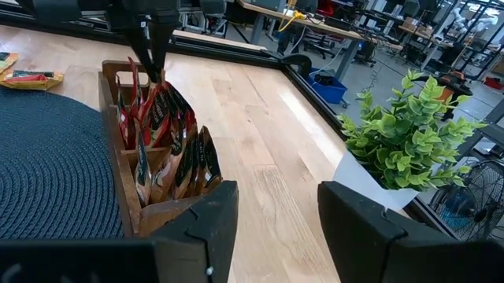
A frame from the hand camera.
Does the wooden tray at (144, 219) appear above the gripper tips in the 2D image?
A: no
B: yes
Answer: A
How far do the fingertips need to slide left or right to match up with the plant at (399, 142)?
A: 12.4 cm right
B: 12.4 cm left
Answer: A
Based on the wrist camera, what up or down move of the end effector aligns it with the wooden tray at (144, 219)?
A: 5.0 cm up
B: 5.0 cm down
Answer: B
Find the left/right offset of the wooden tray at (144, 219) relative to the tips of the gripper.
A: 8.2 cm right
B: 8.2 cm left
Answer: B
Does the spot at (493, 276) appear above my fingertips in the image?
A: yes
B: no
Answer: B
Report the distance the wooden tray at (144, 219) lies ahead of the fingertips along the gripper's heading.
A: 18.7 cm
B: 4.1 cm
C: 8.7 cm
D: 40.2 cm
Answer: B
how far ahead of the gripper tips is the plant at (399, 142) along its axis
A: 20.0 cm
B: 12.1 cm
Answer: B
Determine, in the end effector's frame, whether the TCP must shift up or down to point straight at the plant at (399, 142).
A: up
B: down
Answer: B
